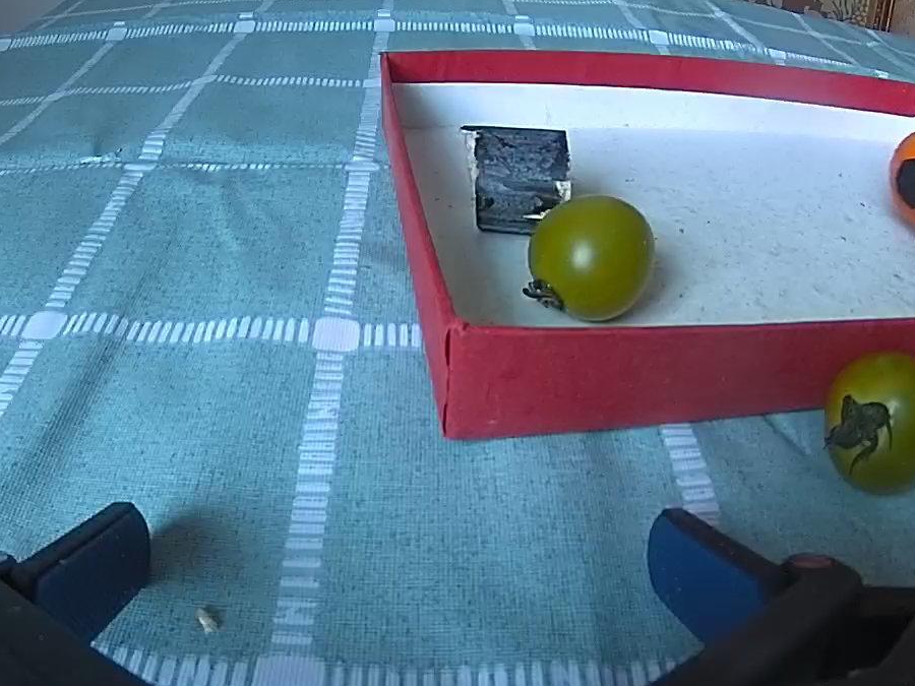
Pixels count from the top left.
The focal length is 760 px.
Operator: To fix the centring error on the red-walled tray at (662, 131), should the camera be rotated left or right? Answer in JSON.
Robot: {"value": "right"}
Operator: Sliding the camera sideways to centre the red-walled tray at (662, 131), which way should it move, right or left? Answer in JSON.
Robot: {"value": "right"}
